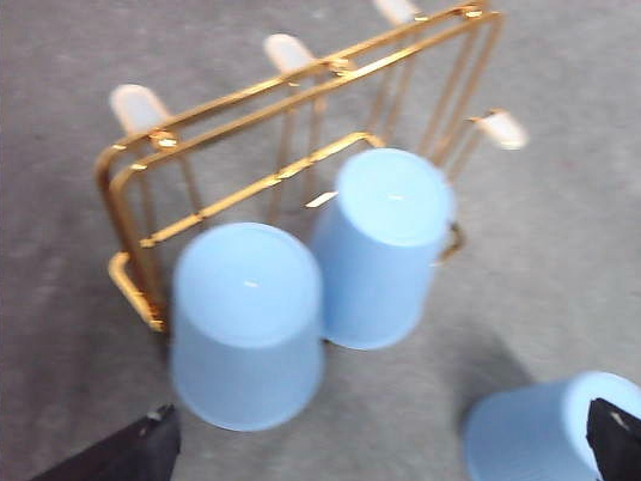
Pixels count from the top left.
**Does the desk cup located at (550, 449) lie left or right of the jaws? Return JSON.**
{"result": "right"}

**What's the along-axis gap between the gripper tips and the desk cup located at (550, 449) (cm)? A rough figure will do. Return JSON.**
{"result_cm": 14}

